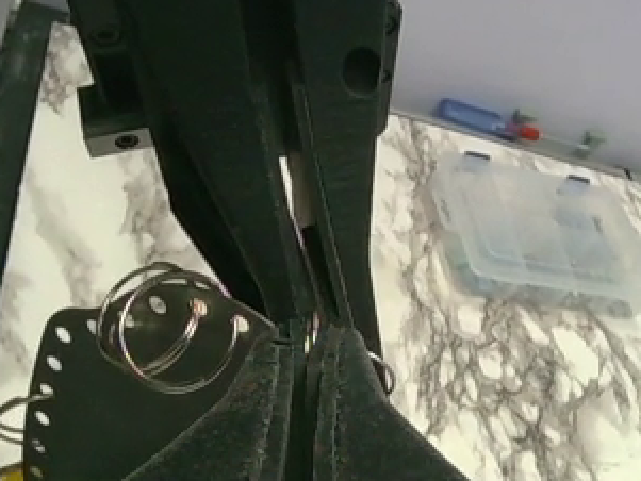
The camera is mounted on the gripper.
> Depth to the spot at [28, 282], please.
about 534mm
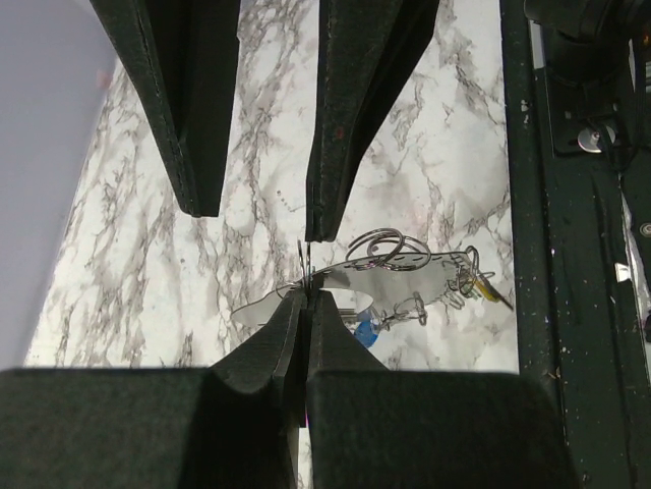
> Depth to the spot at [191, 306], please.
about 518mm
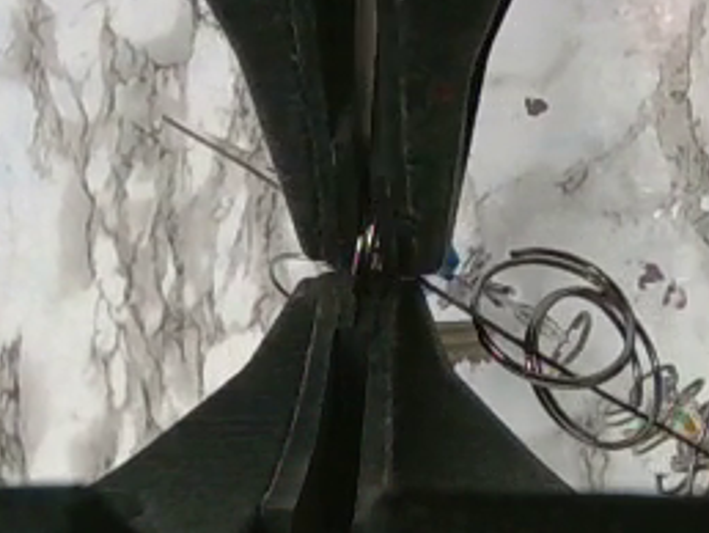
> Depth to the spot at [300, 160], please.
about 120mm
